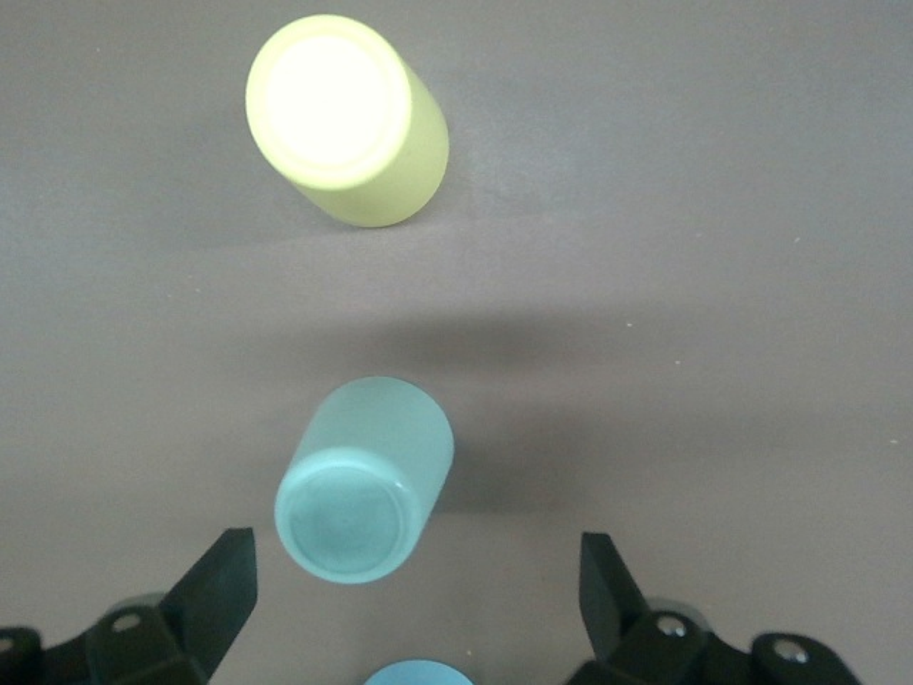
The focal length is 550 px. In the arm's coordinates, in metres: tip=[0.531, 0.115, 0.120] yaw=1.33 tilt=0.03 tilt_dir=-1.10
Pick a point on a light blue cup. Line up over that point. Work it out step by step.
Light blue cup: pixel (363, 481)
Where the gripper would land: (437, 460)
Error right in the image ≈ -0.025 m
Error up in the image ≈ 0.005 m, after correcting for the viewing angle (in raw pixels, the point is below the landing spot)
Image right, in the arm's axes = (cos(yaw), sin(yaw)) = (cos(1.33), sin(1.33)) = (0.238, 0.971)
Image up, in the arm's axes = (-sin(yaw), cos(yaw)) = (-0.971, 0.238)
Move = error right · image right + error up · image up = -0.025 · (0.238, 0.971) + 0.005 · (-0.971, 0.238) = (-0.011, -0.023) m
New position = tip + move = (0.531, 0.115) + (-0.011, -0.023) = (0.520, 0.092) m
Distance to move = √((-0.011)² + (-0.023)²) = 0.025 m
Lined up before moving (within 0.02 m)? 0.025 ≥ 0.02, so no
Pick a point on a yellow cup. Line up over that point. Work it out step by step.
Yellow cup: pixel (344, 120)
Where the gripper would land: (437, 460)
Error right in the image ≈ -0.026 m
Error up in the image ≈ 0.131 m
Image right, in the arm's axes = (cos(yaw), sin(yaw)) = (cos(1.33), sin(1.33)) = (0.238, 0.971)
Image up, in the arm's axes = (-sin(yaw), cos(yaw)) = (-0.971, 0.238)
Move = error right · image right + error up · image up = -0.026 · (0.238, 0.971) + 0.131 · (-0.971, 0.238) = (-0.133, 0.006) m
New position = tip + move = (0.531, 0.115) + (-0.133, 0.006) = (0.398, 0.121) m
Distance to move = √((-0.133)² + 0.006²) = 0.133 m
Lined up before moving (within 0.02 m)? 0.133 ≥ 0.02, so no
